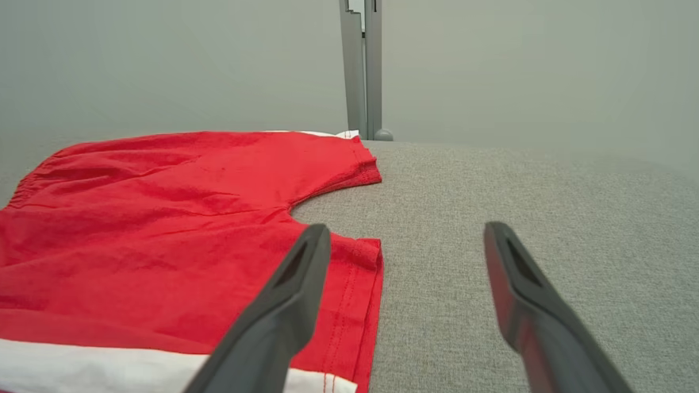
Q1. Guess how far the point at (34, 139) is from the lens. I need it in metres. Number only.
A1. 0.507

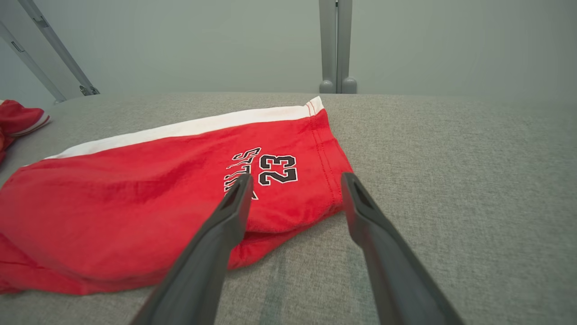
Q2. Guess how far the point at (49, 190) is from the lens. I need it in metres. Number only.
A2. 0.153

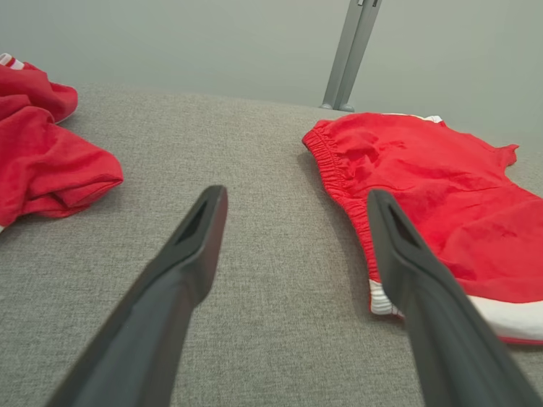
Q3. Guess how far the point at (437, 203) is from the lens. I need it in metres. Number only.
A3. 0.306

